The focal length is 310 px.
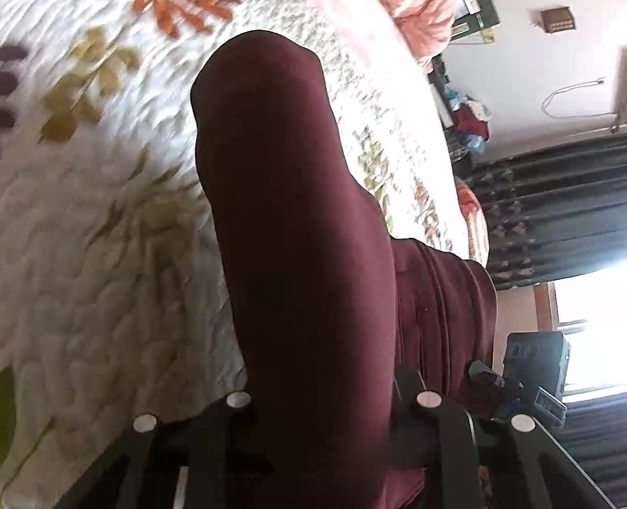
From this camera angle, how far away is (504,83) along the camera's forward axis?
182.6 centimetres

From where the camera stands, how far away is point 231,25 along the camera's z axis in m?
0.24

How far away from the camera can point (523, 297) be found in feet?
7.30

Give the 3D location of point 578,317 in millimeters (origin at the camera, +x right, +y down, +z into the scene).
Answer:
(2318, 539, 1988)

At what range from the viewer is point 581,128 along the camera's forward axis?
194.0 cm

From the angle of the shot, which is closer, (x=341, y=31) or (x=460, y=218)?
(x=341, y=31)

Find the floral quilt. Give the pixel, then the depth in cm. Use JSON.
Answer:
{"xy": [77, 237], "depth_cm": 12.2}

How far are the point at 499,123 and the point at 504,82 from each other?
0.48 m

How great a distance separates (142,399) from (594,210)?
2.99 metres

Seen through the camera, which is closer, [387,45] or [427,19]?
[387,45]

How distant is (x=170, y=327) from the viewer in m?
0.15

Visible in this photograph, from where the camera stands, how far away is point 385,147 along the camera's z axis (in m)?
0.50

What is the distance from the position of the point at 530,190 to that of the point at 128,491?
3.02m

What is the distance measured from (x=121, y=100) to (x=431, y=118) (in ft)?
3.56

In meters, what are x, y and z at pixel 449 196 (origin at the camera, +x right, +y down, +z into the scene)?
(0.416, -0.181, 0.892)

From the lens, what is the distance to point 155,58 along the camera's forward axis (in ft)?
0.55

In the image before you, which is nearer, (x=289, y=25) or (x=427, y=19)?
(x=289, y=25)

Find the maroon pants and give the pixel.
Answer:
(291, 247)

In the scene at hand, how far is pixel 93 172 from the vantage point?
0.13m
